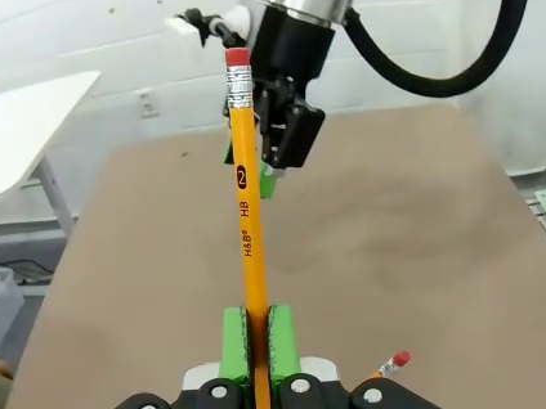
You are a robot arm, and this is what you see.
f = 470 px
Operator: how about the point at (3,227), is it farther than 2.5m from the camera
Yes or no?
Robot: No.
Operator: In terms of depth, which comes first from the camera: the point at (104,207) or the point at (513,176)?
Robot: point at (104,207)
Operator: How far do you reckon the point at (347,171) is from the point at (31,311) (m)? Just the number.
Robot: 1.44
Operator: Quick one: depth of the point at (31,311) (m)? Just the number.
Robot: 1.55
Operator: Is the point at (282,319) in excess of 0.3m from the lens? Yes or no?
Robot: No.
